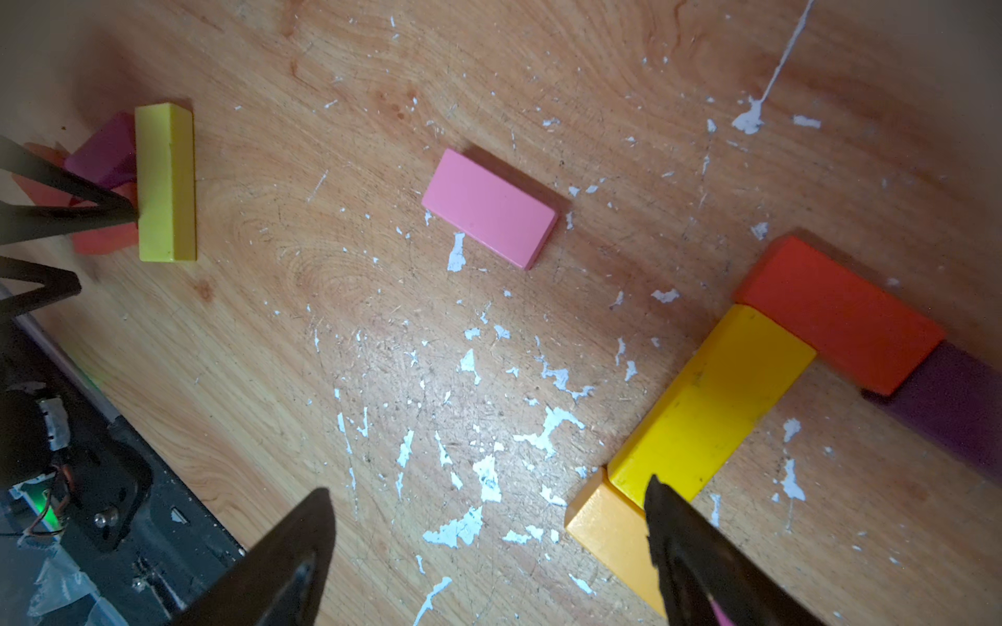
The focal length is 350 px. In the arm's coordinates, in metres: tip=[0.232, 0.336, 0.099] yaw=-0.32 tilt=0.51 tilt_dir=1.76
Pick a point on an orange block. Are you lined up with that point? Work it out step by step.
Orange block: at (864, 331)
Where the gripper would land: (537, 409)
Offset right in the picture ≈ 0.123 m
Offset up in the picture ≈ 0.042 m
Picture right, in the arm's axes = (cos(yaw), sin(yaw)) = (cos(-0.32), sin(-0.32)) = (0.949, -0.315)
Picture up, in the arm's axes = (-sin(yaw), cos(yaw)) = (0.315, 0.949)
Move = offset right * picture right + offset up * picture up = 0.123 * (0.949, -0.315) + 0.042 * (0.315, 0.949) = (0.130, 0.001) m
Goal = tip + move = (0.232, 0.336) + (0.130, 0.001) = (0.362, 0.337) m
Distance to move = sqrt(0.130^2 + 0.001^2) = 0.130 m
Lined up (within 0.02 m)? 0.130 >= 0.02, so no
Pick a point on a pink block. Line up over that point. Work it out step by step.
Pink block: at (467, 196)
Where the gripper would land: (537, 409)
Offset right in the picture ≈ -0.031 m
Offset up in the picture ≈ 0.097 m
Picture right, in the arm's axes = (cos(yaw), sin(yaw)) = (cos(-0.32), sin(-0.32)) = (0.949, -0.315)
Picture up, in the arm's axes = (-sin(yaw), cos(yaw)) = (0.315, 0.949)
Move = offset right * picture right + offset up * picture up = -0.031 * (0.949, -0.315) + 0.097 * (0.315, 0.949) = (0.001, 0.102) m
Goal = tip + move = (0.232, 0.336) + (0.001, 0.102) = (0.233, 0.438) m
Distance to move = sqrt(0.001^2 + 0.102^2) = 0.102 m
Lined up to begin with (within 0.02 m)? 0.102 >= 0.02, so no
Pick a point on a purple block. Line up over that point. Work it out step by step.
Purple block: at (102, 161)
Where the gripper would land: (537, 409)
Offset right in the picture ≈ -0.280 m
Offset up in the picture ≈ 0.133 m
Picture right, in the arm's axes = (cos(yaw), sin(yaw)) = (cos(-0.32), sin(-0.32)) = (0.949, -0.315)
Picture up, in the arm's axes = (-sin(yaw), cos(yaw)) = (0.315, 0.949)
Move = offset right * picture right + offset up * picture up = -0.280 * (0.949, -0.315) + 0.133 * (0.315, 0.949) = (-0.224, 0.214) m
Goal = tip + move = (0.232, 0.336) + (-0.224, 0.214) = (0.008, 0.550) m
Distance to move = sqrt((-0.224)^2 + 0.214^2) = 0.310 m
Lined up to begin with (within 0.02 m)? 0.310 >= 0.02, so no
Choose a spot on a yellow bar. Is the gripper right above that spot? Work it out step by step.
Yellow bar: at (749, 361)
Where the gripper would land: (537, 409)
Offset right in the picture ≈ 0.086 m
Offset up in the picture ≈ 0.030 m
Picture right, in the arm's axes = (cos(yaw), sin(yaw)) = (cos(-0.32), sin(-0.32)) = (0.949, -0.315)
Picture up, in the arm's axes = (-sin(yaw), cos(yaw)) = (0.315, 0.949)
Move = offset right * picture right + offset up * picture up = 0.086 * (0.949, -0.315) + 0.030 * (0.315, 0.949) = (0.091, 0.001) m
Goal = tip + move = (0.232, 0.336) + (0.091, 0.001) = (0.323, 0.337) m
Distance to move = sqrt(0.091^2 + 0.001^2) = 0.091 m
Lined up (within 0.02 m)? 0.091 >= 0.02, so no
